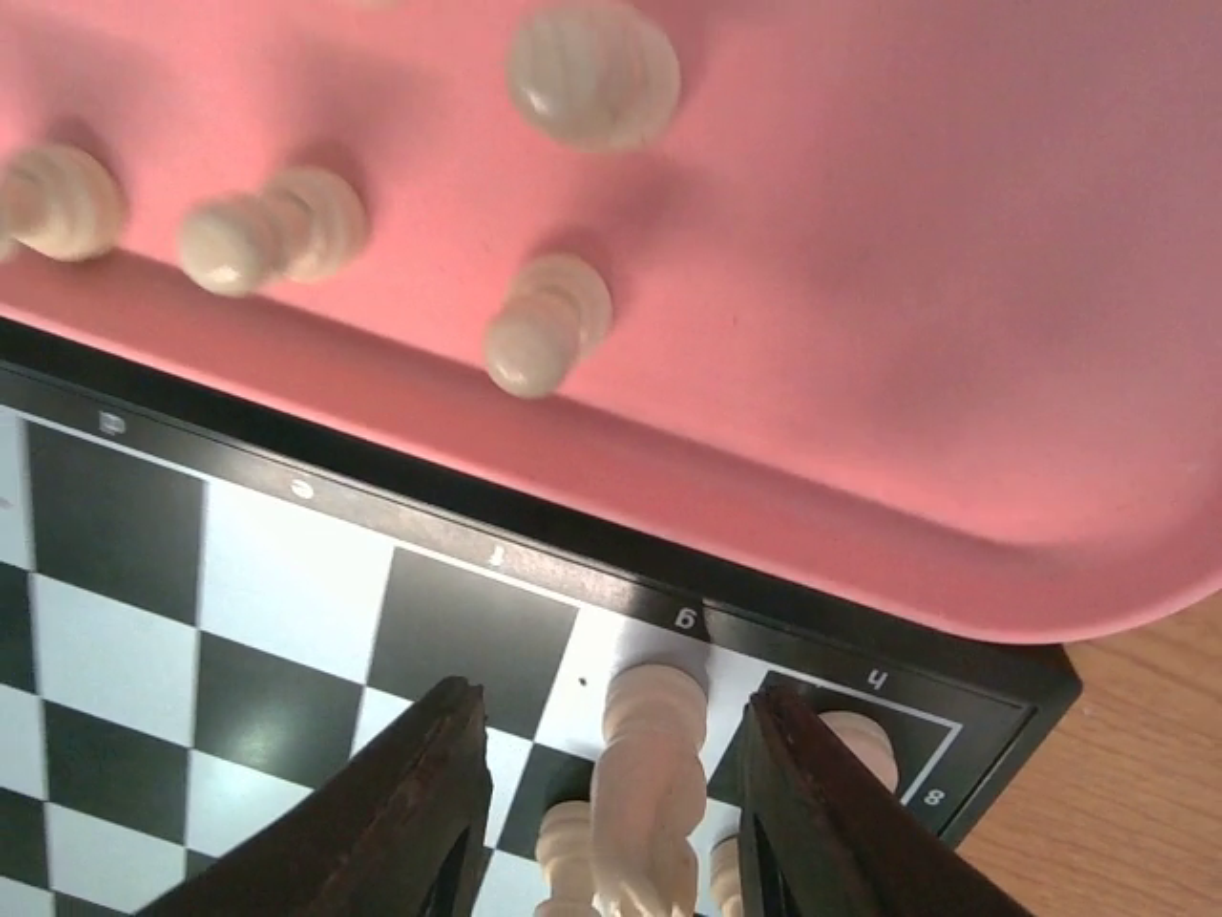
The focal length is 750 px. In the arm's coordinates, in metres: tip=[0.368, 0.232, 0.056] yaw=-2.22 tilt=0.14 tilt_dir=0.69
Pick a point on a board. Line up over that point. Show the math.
Board: at (115, 574)
Where the gripper would land: (642, 609)
Offset right in the image ≈ -0.092 m
Offset up in the image ≈ -0.002 m
Image right, in the arm's axes = (cos(yaw), sin(yaw)) = (cos(-2.22), sin(-2.22)) = (-0.605, -0.797)
Image up, in the arm's axes = (-sin(yaw), cos(yaw)) = (0.797, -0.605)
Move = offset right * image right + offset up * image up = -0.092 * (-0.605, -0.797) + (-0.002) * (0.797, -0.605) = (0.054, 0.075) m
Goal = tip + move = (0.368, 0.232) + (0.054, 0.075) = (0.422, 0.307) m
Length of the move = sqrt(0.054^2 + 0.075^2) = 0.092 m
Lined up before moving (within 0.02 m)? 0.092 >= 0.02, so no
